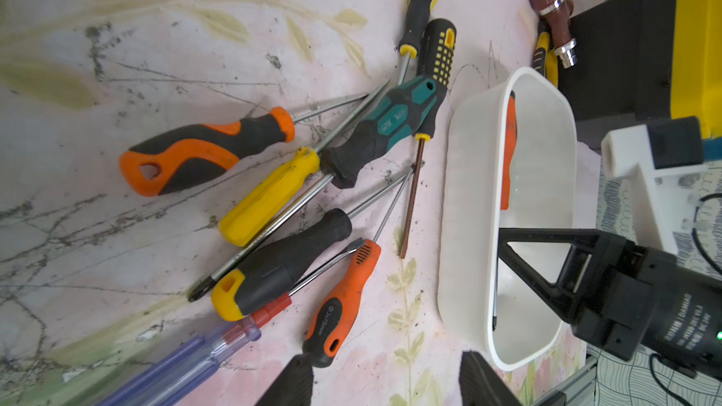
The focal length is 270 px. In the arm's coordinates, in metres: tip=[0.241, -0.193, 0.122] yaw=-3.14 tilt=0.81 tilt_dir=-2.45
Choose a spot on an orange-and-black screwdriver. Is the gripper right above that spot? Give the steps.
Orange-and-black screwdriver: at (330, 326)
Spot straight below the gripper: (290, 304)
Offset right in the image ≈ 0.023 m
Offset up in the image ≈ -0.016 m
Image right, in the arm's axes = (cos(yaw), sin(yaw)) = (cos(-3.14), sin(-3.14)) = (-1.000, -0.002)
Image up, in the arm's axes = (-sin(yaw), cos(yaw)) = (0.002, -1.000)
Move = offset right × image right + offset up × image up = 0.023 × (-1.000, -0.002) + (-0.016) × (0.002, -1.000) = (-0.023, 0.016) m
New position = tip + move = (0.241, -0.193) + (-0.023, 0.016) = (0.218, -0.177) m
Distance to move = √((-0.023)² + 0.016²) = 0.028 m
Lined up (within 0.02 m)? 0.028 ≥ 0.02, so no
